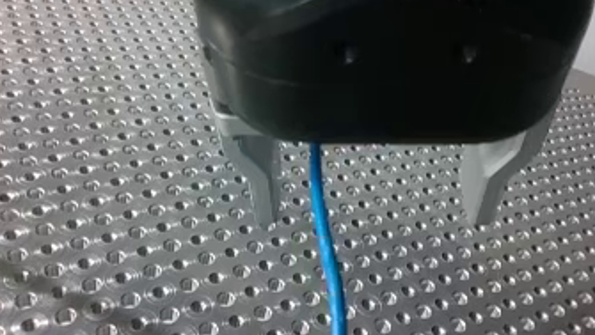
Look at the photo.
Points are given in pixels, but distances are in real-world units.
(1) how far is it the point at (464, 245) to the point at (546, 327)
Solution: 6.8 cm
(2) What depth would a depth sensor at the camera report for the point at (464, 245)?
Solution: 34.6 cm
(3) need distance the point at (428, 316) to the point at (404, 318)
Solution: 1.5 cm
(4) Distance of the point at (107, 158) relative to the point at (507, 220)?
Solution: 27.4 cm
(5) Estimate how far from the lens the point at (428, 316) is.
Solution: 29.5 cm
(6) In this picture, how far from the camera is the point at (107, 158)?
Solution: 34.0 cm
